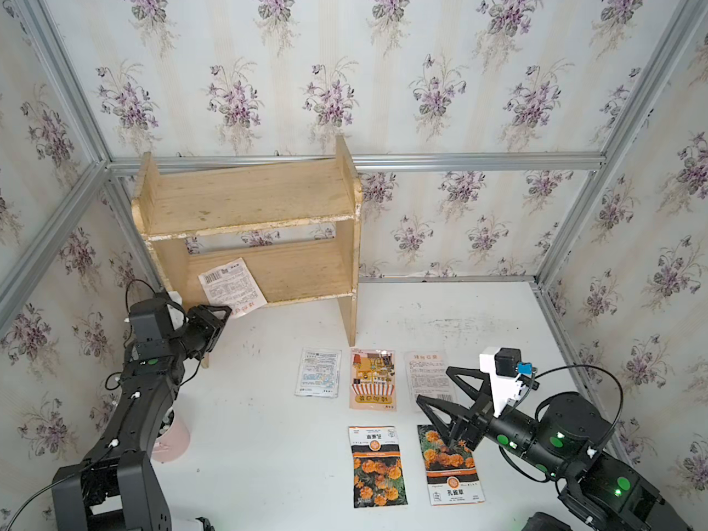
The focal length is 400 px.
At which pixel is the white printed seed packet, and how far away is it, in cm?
(319, 369), 102.2 cm
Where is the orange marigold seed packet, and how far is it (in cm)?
(378, 479), 84.6 cm
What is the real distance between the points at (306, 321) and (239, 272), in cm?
26.6
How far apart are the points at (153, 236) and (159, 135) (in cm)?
36.7
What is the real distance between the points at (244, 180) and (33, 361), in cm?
53.5
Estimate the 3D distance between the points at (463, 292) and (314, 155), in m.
0.597
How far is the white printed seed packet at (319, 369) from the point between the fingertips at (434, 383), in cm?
44.0
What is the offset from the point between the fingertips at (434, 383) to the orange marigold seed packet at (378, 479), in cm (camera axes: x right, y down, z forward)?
-6.6, 23.7, 21.6
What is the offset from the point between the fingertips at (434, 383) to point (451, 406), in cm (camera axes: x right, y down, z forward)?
0.6, 1.8, -7.7
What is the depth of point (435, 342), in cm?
108.7
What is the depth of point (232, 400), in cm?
97.6
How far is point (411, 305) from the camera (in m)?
1.174
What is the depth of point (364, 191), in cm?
106.0
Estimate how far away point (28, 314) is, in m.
0.751
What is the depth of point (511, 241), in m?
1.178
